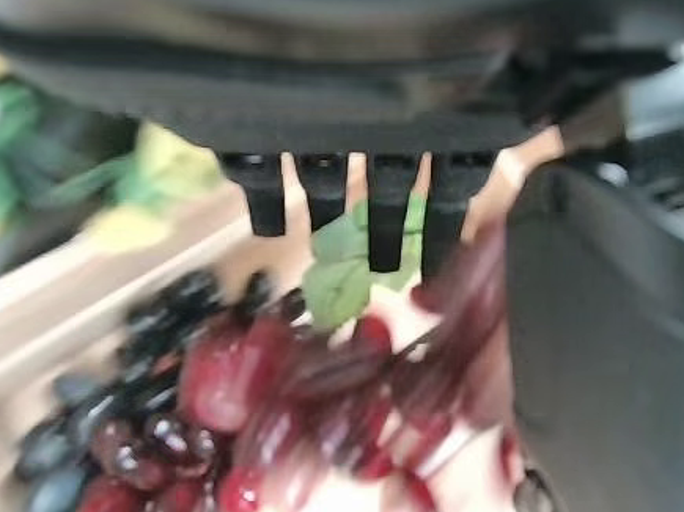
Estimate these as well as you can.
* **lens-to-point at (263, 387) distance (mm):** 161
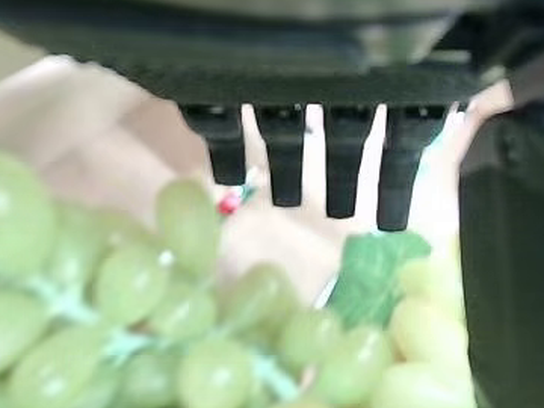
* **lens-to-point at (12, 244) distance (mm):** 121
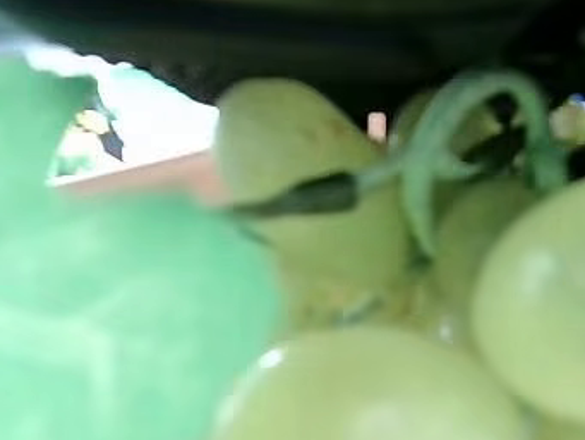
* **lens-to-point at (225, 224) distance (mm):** 69
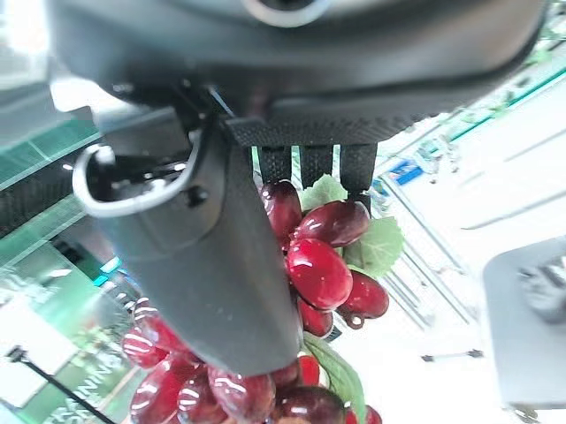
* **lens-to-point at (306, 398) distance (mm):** 100
